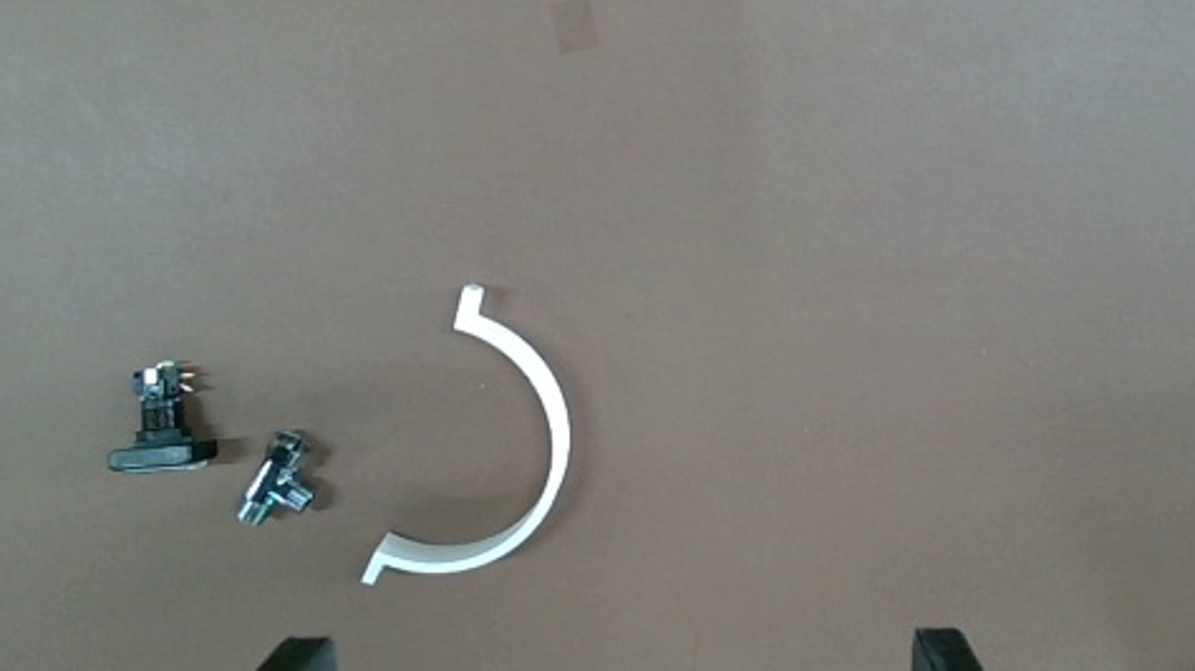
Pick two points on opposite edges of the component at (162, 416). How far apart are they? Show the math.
Real span ≈ 6.5 cm
Edge pixels: (162, 364), (162, 470)
Apparent span = 470 - 364 = 106 px
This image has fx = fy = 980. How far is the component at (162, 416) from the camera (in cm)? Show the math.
Depth = focal length · real span / apparent span = 980 · 6.5 / 106 = 60.1 cm
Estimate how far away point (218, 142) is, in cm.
59.0
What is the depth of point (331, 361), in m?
0.605
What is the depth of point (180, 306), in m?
0.602
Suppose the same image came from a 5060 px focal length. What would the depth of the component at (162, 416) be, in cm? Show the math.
Depth = focal length · real span / apparent span = 5060 · 6.5 / 106 = 310.3 cm
